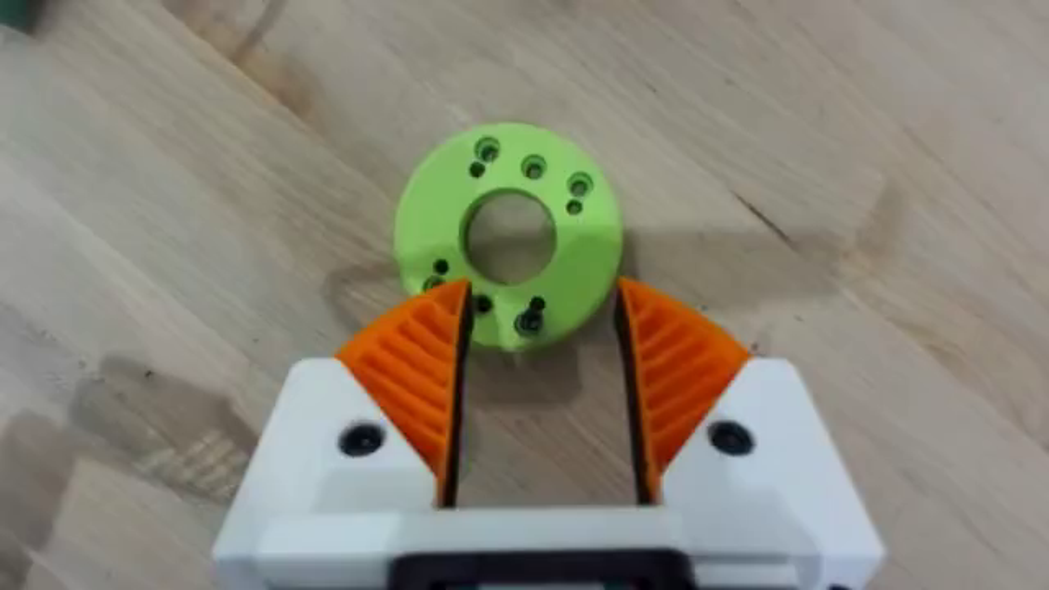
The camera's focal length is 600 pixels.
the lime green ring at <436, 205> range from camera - 23 centimeters
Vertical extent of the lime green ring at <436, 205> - 2 centimeters
